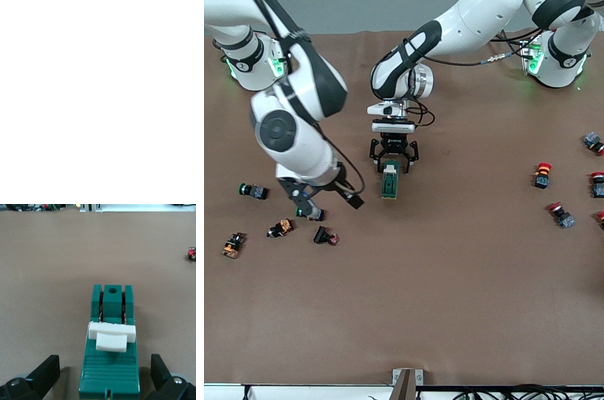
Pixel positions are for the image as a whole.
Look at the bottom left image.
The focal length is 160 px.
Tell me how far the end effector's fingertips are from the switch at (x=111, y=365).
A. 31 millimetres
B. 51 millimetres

B.

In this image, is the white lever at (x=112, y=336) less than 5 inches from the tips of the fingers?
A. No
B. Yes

B.

